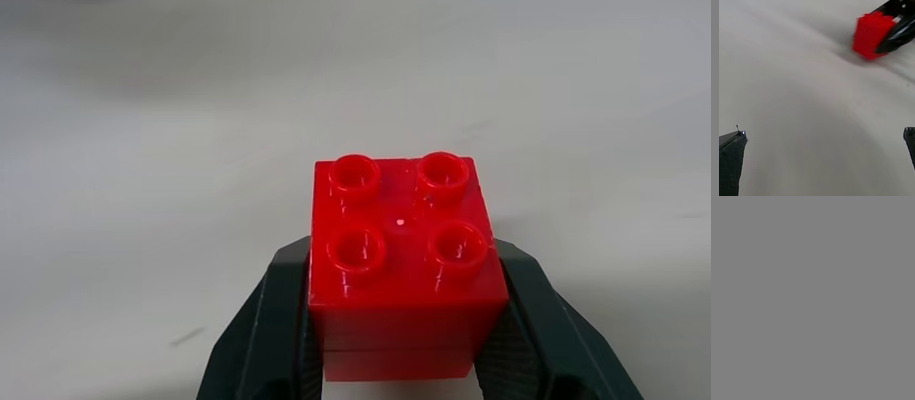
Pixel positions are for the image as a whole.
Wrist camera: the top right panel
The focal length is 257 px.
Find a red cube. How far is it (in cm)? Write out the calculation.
Position in the image: (873, 35)
Edge pixels: (865, 58), (879, 12)
Size in pixels = √((879 - 865)² + (58 - 12)²) = 48 px
Real size ≈ 5.2 cm
Depth = focal length × real size / size in pixels = 257 × 5.2 / 48 = 27.8 cm
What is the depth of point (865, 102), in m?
0.248
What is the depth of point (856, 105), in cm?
24.3
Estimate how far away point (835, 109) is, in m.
0.235
